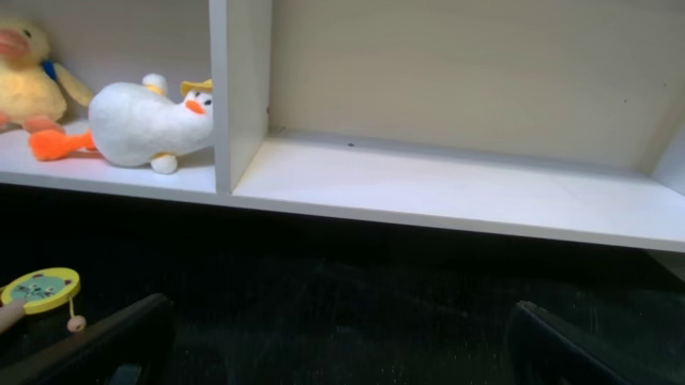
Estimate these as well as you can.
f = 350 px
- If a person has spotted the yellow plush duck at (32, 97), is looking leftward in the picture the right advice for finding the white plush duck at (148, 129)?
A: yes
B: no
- B
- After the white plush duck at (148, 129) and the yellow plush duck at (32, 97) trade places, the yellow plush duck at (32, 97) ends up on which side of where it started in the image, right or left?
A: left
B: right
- B
